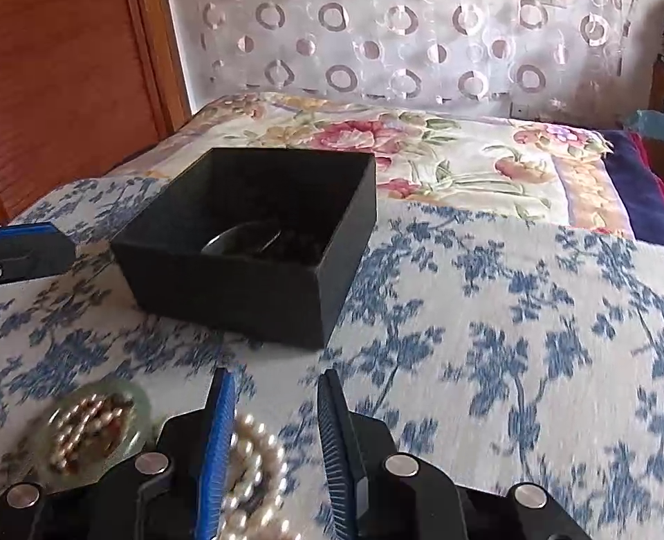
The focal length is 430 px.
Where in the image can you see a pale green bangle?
(93, 437)

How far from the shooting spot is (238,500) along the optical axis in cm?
15.5

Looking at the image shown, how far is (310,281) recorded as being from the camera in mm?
192

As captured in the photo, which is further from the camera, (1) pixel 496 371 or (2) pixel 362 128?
(2) pixel 362 128

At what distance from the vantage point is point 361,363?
217 mm

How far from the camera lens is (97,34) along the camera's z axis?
95.5 centimetres

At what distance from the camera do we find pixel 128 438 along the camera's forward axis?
16.4cm

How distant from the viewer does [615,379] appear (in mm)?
192

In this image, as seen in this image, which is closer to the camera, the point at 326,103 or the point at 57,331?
the point at 57,331

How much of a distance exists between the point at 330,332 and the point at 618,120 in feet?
7.054

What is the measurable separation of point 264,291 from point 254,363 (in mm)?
43

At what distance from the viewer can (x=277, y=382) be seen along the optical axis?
21.0 cm

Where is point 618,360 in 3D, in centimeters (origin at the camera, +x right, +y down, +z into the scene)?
(16.6, 4.9, 20.1)

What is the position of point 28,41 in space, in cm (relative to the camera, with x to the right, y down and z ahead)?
(-72.0, -57.5, 73.7)

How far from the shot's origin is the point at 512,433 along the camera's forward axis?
177 mm

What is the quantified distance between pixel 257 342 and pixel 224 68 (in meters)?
2.253

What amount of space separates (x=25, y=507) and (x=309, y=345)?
0.175 meters

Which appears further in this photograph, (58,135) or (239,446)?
(58,135)
